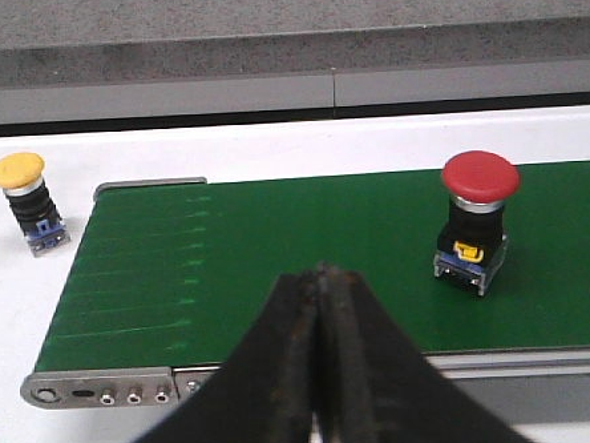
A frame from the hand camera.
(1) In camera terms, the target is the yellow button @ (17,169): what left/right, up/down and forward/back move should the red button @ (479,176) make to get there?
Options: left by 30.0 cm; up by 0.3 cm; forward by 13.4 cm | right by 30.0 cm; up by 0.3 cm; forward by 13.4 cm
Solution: left by 30.0 cm; up by 0.3 cm; forward by 13.4 cm
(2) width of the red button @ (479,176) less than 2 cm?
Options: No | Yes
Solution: No
